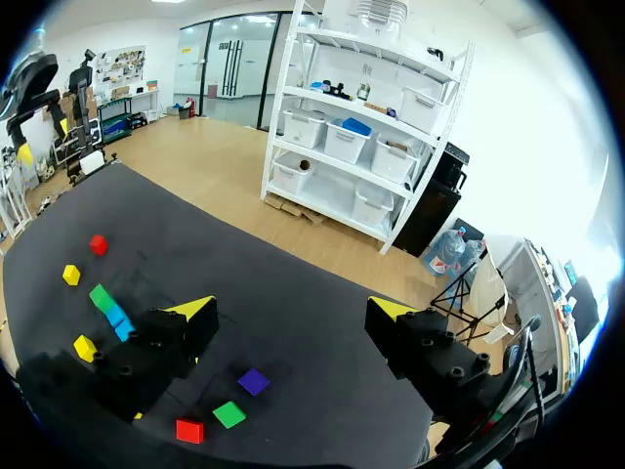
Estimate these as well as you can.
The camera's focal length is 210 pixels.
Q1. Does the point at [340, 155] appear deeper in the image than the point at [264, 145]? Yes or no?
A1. no

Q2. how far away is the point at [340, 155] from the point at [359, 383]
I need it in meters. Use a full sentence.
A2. Going straight from the point at [359, 383] to the point at [340, 155] covers 1.29 m.

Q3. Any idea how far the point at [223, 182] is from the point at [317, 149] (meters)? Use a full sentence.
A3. Between the point at [223, 182] and the point at [317, 149], the distance is 0.98 m.

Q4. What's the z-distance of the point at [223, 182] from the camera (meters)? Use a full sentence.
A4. The range from the camera to the point at [223, 182] is 1.84 m.

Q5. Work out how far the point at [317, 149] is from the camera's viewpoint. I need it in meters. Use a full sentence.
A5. Seen from the camera, the point at [317, 149] lies at a depth of 1.37 m.

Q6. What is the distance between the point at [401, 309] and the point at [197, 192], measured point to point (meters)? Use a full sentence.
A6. The segment joining the point at [401, 309] and the point at [197, 192] has a length of 1.86 m.

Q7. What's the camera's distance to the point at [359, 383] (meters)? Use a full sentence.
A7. The photo places the point at [359, 383] at a depth of 0.25 m.

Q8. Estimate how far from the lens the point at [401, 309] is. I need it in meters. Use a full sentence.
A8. The estimated depth of the point at [401, 309] from the camera is 0.09 m.

